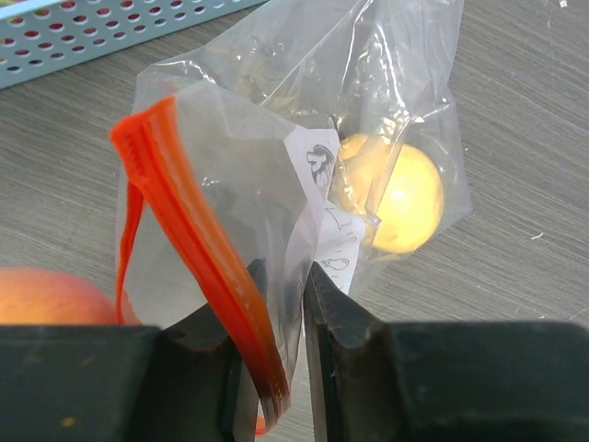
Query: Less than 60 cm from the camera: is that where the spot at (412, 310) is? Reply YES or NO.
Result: YES
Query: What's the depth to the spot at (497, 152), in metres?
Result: 0.31 m
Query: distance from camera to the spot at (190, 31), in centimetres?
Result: 28 cm
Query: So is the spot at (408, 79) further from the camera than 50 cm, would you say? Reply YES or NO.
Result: NO
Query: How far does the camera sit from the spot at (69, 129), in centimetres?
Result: 27 cm
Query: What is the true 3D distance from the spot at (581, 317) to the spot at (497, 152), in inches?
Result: 7 in
